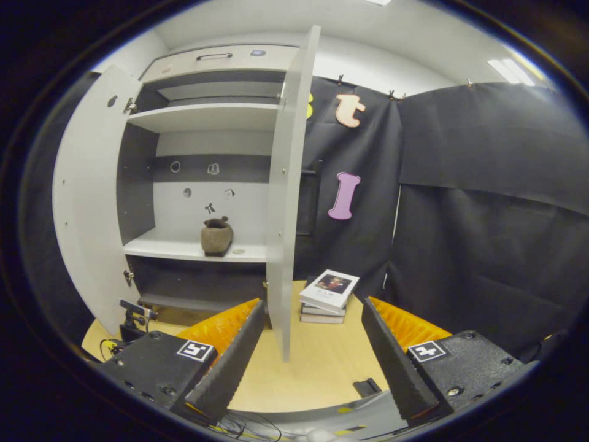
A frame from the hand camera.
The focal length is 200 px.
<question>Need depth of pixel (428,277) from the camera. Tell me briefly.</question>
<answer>It's roughly 89.1cm from the lens.</answer>
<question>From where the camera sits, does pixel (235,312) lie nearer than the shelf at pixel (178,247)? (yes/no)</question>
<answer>Yes.</answer>
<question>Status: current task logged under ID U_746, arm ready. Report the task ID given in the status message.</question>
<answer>U_746</answer>
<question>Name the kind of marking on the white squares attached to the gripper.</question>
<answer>Black-and-white fiducial-style markers</answer>
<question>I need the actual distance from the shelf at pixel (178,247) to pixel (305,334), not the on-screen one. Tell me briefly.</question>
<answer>Around 53.1cm.</answer>
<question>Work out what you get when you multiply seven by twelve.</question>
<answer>Seven multiplied by twelve is eighty-four.</answer>
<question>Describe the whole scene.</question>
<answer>A white cabinet with its doors open stands on a pale wooden surface, with a small brown pot on one of its shelves. To the right, a few books are stacked in front of a dark curtain decorated with colourful letters. Two gripper fingers with orange parts reach in from the bottom of the view.</answer>
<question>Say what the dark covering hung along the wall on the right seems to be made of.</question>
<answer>It seems to be made of black fabric.</answer>
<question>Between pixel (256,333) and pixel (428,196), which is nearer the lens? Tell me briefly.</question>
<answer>Pixel (256,333) is nearer.</answer>
